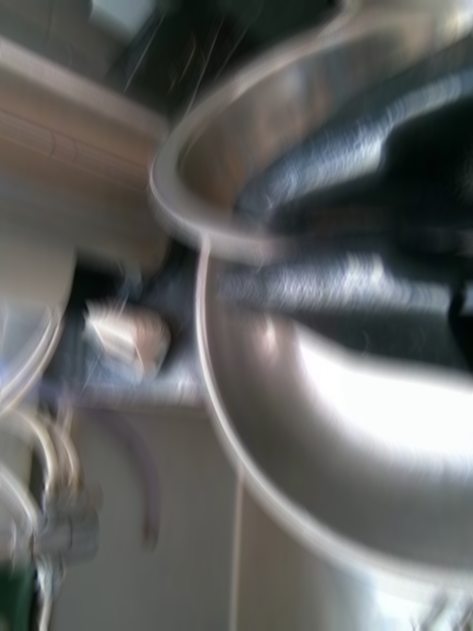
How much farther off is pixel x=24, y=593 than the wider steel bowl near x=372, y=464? 228mm
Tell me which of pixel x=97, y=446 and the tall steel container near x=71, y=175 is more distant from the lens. Pixel x=97, y=446
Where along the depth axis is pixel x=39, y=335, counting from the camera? 425mm
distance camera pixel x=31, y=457 410mm
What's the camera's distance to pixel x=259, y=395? 177mm
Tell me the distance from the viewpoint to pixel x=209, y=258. 198mm
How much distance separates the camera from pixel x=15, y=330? 412mm
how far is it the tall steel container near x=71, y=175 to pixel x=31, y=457 294mm
